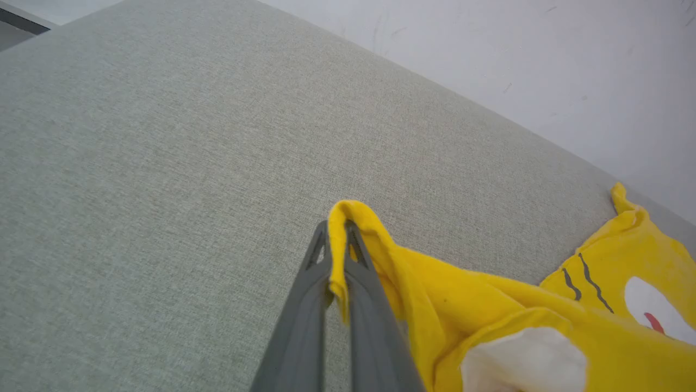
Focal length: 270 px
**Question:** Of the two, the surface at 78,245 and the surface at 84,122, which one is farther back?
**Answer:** the surface at 84,122

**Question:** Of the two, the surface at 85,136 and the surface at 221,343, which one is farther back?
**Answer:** the surface at 85,136

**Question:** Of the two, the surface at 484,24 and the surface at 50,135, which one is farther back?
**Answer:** the surface at 484,24

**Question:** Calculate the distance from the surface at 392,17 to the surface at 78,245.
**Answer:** 540 mm

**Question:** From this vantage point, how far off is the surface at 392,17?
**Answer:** 466 mm

